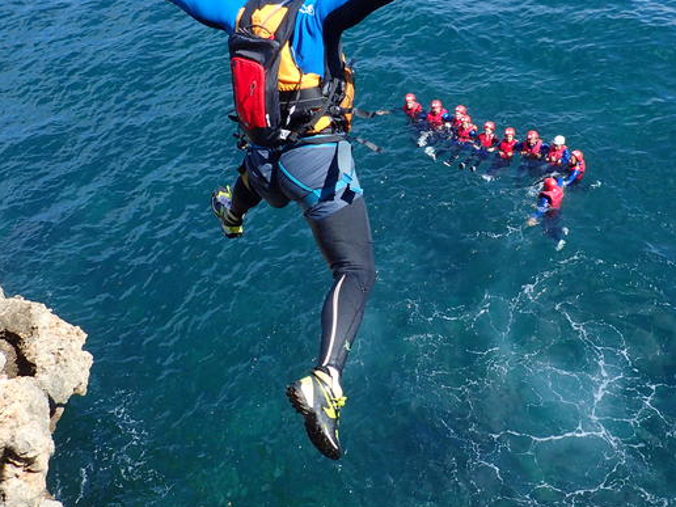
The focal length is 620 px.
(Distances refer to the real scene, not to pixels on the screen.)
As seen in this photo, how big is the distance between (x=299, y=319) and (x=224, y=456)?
4366mm

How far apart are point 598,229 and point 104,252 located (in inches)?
642

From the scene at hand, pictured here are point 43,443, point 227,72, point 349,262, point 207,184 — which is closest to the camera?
point 349,262

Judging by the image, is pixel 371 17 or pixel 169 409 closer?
pixel 169 409

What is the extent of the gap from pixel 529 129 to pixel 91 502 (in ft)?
59.5

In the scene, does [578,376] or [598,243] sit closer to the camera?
[578,376]

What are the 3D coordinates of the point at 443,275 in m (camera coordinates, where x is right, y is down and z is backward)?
(3.18, 0.67, -18.35)

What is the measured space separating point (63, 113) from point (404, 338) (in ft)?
65.2

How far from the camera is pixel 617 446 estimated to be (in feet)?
45.9

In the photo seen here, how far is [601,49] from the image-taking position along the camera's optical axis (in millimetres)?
24563

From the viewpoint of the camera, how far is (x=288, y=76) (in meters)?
5.40

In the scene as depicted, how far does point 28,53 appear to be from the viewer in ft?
107

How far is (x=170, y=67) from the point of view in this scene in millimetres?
29029

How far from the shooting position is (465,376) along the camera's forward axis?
625 inches

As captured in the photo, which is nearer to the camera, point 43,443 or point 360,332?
point 43,443

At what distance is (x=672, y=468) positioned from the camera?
1338cm

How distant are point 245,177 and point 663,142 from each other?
18118 mm

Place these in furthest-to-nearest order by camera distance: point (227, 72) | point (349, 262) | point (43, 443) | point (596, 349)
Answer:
point (227, 72)
point (596, 349)
point (43, 443)
point (349, 262)

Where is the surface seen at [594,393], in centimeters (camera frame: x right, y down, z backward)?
(636, 348, -1499)

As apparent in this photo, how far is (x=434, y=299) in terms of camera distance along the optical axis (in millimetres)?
17792

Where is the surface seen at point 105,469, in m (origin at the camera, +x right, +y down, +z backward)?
(-5.75, 5.37, -15.84)

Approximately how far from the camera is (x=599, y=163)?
2044cm

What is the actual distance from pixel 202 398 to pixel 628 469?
10.7 metres
